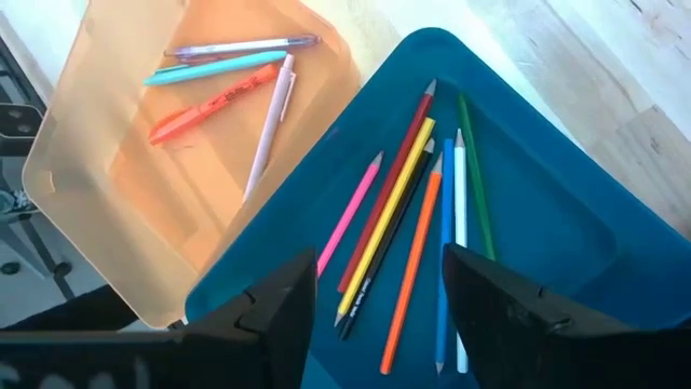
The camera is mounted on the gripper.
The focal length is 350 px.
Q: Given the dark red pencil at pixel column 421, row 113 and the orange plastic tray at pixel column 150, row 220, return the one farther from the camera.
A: The orange plastic tray.
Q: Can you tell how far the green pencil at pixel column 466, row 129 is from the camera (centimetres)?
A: 23.3 centimetres.
